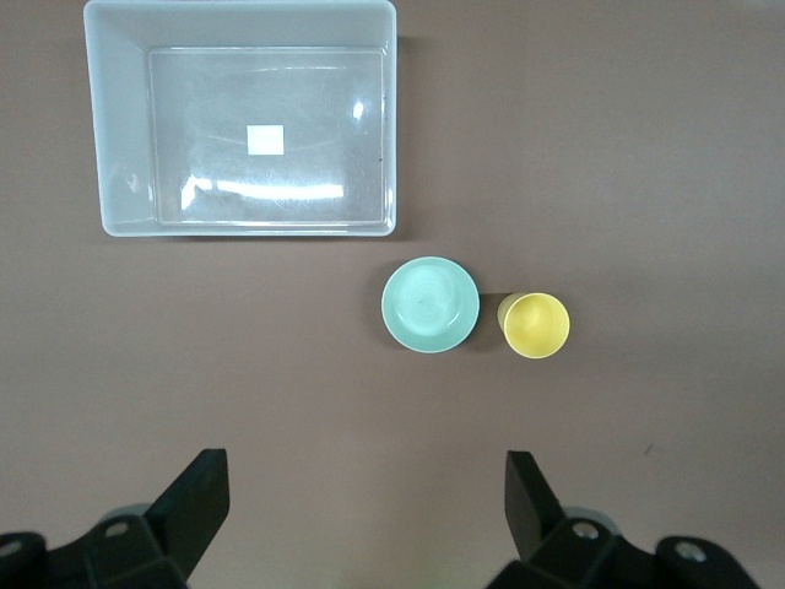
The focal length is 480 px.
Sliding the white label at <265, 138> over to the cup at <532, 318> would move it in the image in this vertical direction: down.
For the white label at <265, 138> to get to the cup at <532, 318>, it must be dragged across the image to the right.
